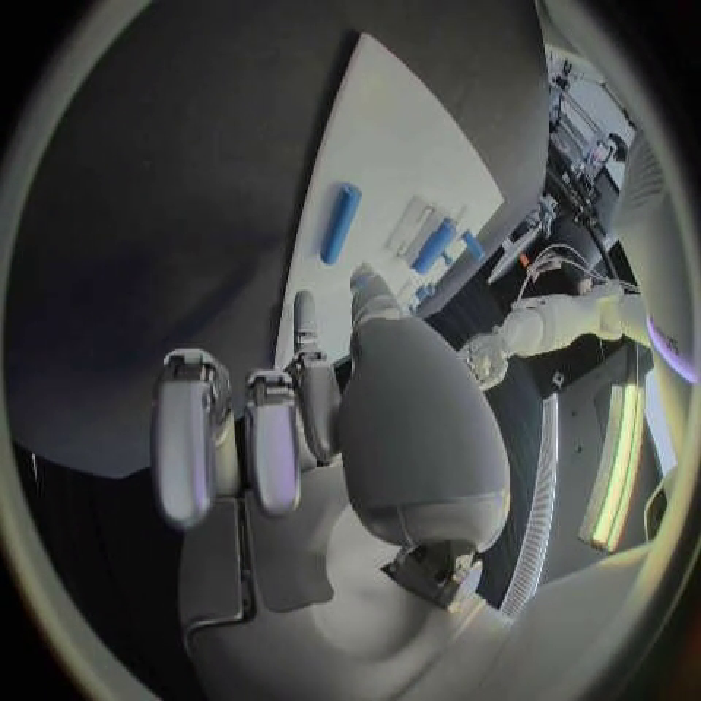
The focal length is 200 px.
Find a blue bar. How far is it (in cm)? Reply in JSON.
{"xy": [349, 196], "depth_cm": 10.7}
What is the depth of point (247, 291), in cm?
14.2
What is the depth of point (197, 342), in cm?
14.3
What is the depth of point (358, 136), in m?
0.09
